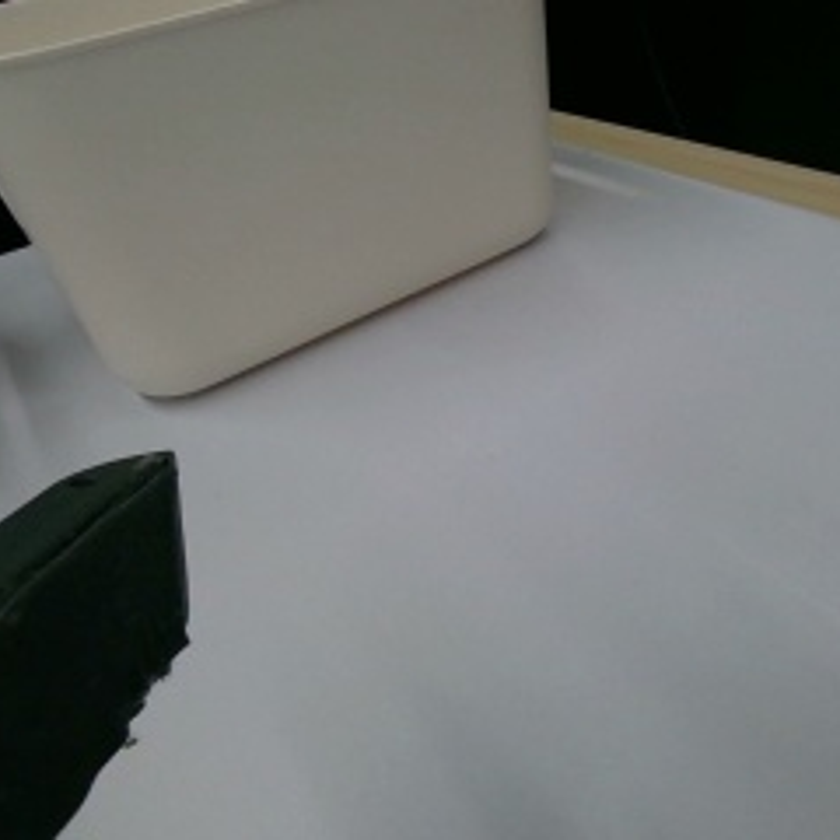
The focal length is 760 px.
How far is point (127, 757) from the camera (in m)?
0.207
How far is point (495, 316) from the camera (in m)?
0.361
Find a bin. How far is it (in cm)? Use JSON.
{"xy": [264, 173], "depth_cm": 30.3}
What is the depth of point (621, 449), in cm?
27.4
